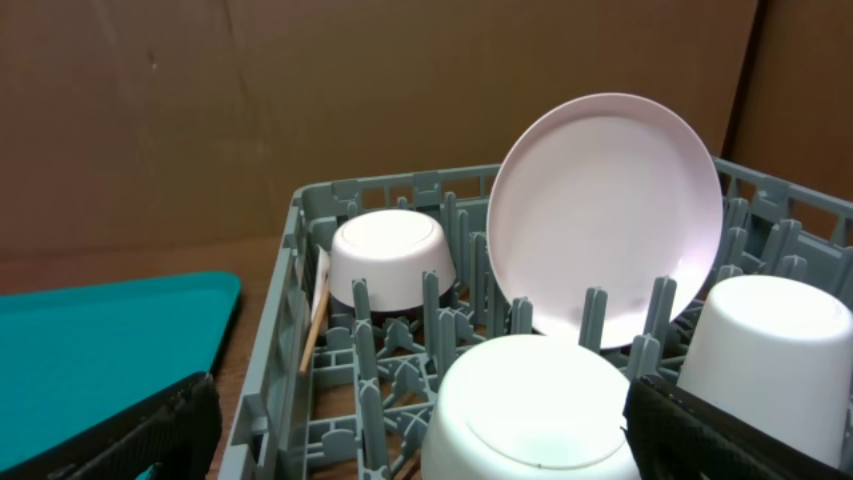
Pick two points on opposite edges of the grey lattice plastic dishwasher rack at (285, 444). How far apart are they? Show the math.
Real size ≈ 17.0 cm
Edge pixels: (260, 323), (530, 320)
Apparent size = √((530 - 260)² + (323 - 320)²) = 270 px
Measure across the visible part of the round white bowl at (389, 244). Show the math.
Real size ≈ 10.0 cm
Edge pixels: (332, 260), (451, 260)
Apparent size = 451 - 332 = 119 px
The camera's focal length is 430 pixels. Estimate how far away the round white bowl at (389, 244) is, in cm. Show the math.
Depth = focal length × real size / apparent size = 430 × 10.0 / 119 = 36.1 cm
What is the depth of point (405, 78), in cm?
54.1
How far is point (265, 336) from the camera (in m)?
0.244
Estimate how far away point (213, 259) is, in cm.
56.9
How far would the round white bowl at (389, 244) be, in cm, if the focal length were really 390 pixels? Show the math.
Depth = focal length × real size / apparent size = 390 × 10.0 / 119 = 32.8 cm
